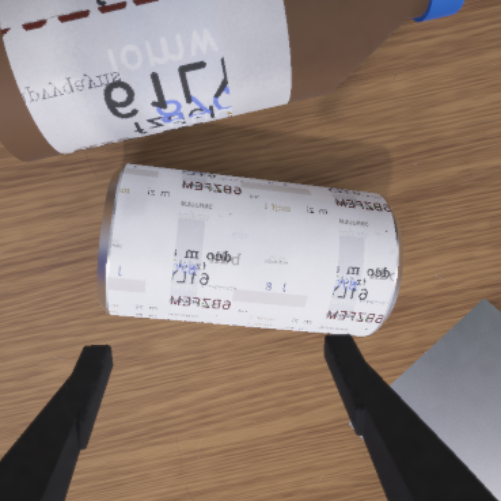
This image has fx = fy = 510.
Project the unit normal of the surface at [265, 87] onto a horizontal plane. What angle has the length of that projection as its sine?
Approx. 45 degrees
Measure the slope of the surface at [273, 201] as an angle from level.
Approx. 63 degrees
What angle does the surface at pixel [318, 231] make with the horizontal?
Approx. 41 degrees
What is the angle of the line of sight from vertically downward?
Approx. 23 degrees
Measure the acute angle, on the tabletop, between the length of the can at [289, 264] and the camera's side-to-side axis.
Approx. 9 degrees
